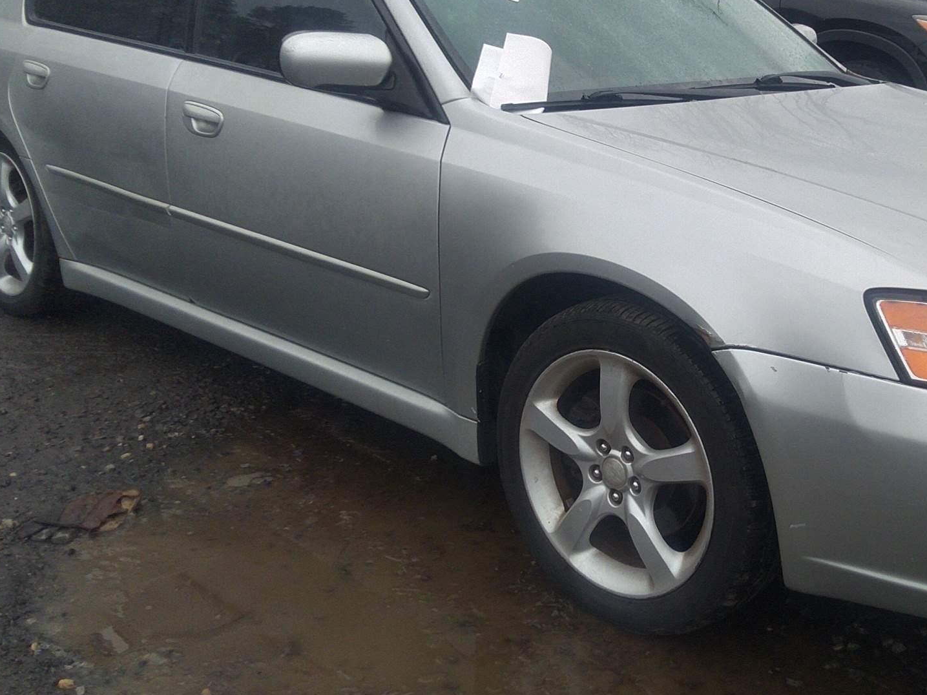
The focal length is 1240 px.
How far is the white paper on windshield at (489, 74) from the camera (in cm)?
304.9
